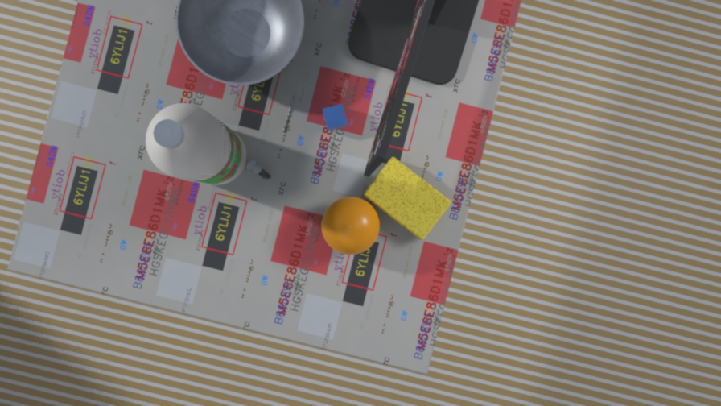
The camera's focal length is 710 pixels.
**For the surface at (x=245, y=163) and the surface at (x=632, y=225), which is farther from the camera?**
the surface at (x=632, y=225)

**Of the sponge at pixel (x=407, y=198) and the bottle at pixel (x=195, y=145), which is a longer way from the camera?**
the sponge

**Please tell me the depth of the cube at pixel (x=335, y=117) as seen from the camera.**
approx. 41.2 inches

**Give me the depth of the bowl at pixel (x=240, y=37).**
approx. 42.1 inches

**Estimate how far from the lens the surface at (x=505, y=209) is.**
approx. 78.9 inches

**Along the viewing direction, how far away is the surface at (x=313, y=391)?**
approx. 78.1 inches

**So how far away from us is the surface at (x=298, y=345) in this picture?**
approx. 78.1 inches

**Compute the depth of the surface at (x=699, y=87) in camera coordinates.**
approx. 79.7 inches

